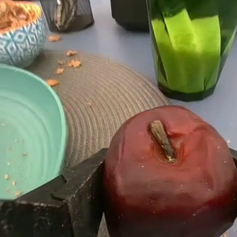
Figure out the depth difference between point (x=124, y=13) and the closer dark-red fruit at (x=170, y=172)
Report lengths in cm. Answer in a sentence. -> It's 24.4cm farther away.
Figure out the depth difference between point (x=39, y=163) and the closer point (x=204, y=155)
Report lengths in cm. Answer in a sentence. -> It's 8.6cm farther away.
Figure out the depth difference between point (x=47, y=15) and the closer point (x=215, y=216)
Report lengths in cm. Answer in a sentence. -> It's 30.4cm farther away.
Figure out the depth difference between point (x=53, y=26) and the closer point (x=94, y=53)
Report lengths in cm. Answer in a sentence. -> It's 7.4cm farther away.
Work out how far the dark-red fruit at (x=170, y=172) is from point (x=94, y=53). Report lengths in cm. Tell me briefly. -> About 25.6cm apart.
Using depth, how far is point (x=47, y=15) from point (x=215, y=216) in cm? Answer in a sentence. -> My estimate is 39.7cm.
